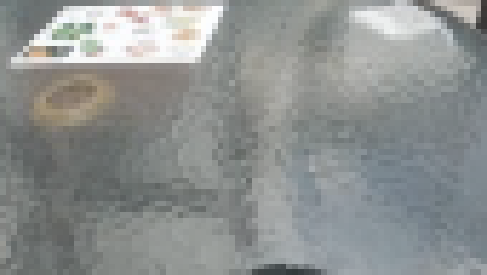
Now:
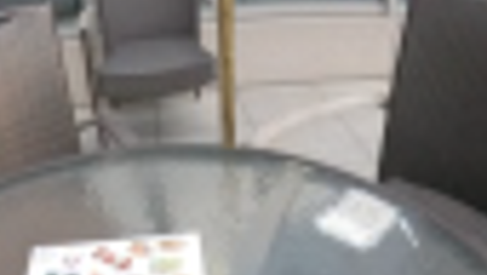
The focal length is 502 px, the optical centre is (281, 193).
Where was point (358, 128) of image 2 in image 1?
hidden
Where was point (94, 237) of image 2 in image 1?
[124, 1]
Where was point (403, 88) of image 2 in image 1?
out of view
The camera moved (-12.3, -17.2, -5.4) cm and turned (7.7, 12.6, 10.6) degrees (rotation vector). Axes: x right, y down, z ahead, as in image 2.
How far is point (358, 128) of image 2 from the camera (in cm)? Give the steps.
Same point in image 1: hidden, so can't triangulate
Depth: about 251.5 cm
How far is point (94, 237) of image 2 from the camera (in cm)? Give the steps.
Same point in image 1: (124, 1)
Lens distortion: too large to triangulate
Depth: about 61.0 cm
